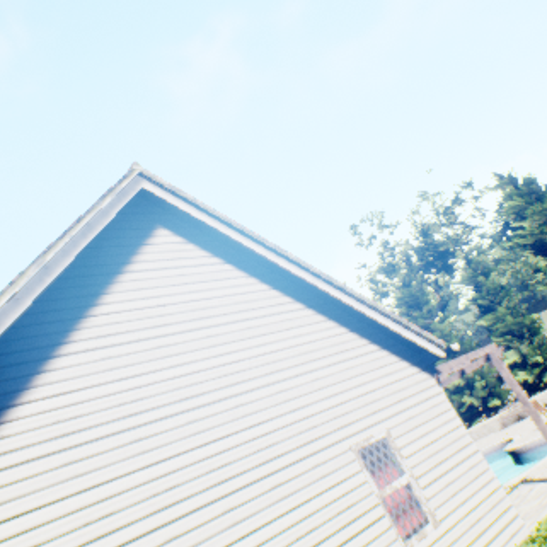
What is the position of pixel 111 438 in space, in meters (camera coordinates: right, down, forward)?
(-1.95, 1.94, 6.62)

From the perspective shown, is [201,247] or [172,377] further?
[201,247]

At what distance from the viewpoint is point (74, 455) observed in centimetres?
625

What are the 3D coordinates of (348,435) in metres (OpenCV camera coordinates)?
(1.16, 2.50, 8.94)

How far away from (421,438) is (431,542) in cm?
170

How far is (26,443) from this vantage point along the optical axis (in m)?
6.02

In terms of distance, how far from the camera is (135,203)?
9037mm

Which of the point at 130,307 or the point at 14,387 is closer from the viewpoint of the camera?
the point at 14,387

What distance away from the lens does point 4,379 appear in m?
6.23

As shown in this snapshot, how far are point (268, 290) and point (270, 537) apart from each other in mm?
3984

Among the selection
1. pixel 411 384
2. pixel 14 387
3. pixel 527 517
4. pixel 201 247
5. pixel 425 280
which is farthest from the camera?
pixel 425 280

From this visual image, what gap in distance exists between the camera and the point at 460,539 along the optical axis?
9119mm

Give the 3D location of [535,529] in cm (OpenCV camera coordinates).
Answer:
(454, 438, 1016)

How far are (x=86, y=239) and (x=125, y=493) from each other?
3.30 m

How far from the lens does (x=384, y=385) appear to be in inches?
400

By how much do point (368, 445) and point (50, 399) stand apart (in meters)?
5.45

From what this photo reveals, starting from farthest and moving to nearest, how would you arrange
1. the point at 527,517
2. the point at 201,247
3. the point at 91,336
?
the point at 527,517, the point at 201,247, the point at 91,336

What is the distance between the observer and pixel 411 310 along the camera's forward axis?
4181cm

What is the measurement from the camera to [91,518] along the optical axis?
601cm

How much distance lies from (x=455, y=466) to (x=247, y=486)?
4465 millimetres

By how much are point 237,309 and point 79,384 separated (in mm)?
3038

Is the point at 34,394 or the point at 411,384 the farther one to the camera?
the point at 411,384

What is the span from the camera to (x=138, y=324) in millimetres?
7742
